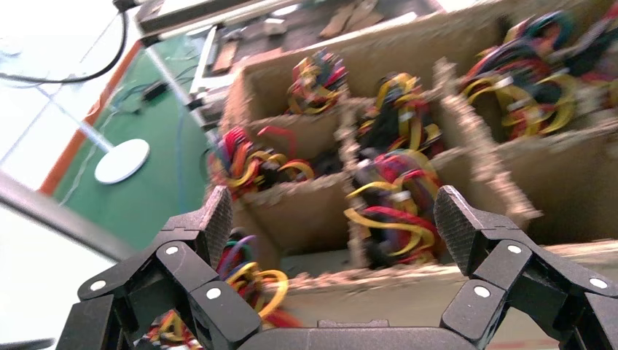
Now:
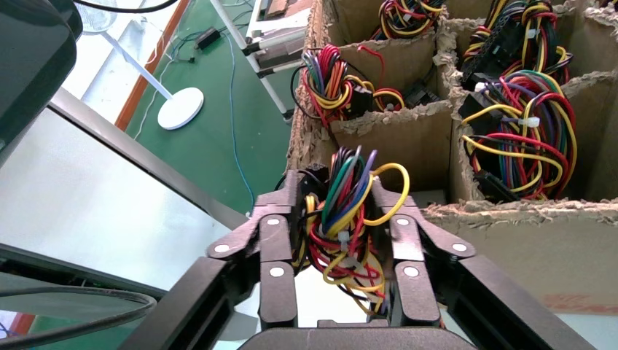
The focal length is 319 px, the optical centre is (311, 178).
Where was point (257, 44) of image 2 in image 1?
[201, 100]
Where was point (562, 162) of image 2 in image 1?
[430, 228]
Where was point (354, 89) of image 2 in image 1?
[261, 165]
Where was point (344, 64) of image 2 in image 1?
[249, 144]
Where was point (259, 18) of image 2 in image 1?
[205, 74]
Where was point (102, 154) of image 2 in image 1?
[18, 223]
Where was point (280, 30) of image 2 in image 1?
[224, 87]
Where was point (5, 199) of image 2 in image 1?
out of view
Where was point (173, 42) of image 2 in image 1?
[118, 94]
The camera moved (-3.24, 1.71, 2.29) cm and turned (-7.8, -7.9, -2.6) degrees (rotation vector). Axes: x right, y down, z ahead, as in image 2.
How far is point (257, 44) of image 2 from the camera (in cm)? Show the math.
Same point in image 1: (201, 100)
Lens distortion: small
With the camera's turn undone = (201, 100) rotated by (7.8, 7.9, 2.6) degrees = (249, 52)
Disparity in x = 249 - 257 = -8 px, too small to triangulate
Estimated depth ~ 105.2 cm
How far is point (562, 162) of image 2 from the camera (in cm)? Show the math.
Same point in image 1: (430, 228)
Lens distortion: small
With the camera's turn undone = (430, 228) rotated by (7.8, 7.9, 2.6) degrees = (480, 192)
Disparity in x = 480 - 562 = -82 px
Pixels from centre = 480 - 311 = 169 px
Depth = (focal length * move right - pixels from centre * move ahead) / disparity = (319 * (-3.24) - 169 * 2.29) / (-82) = (-1033.56 - 387.01) / (-82) = -1420.57 / (-82) = 17.3 cm
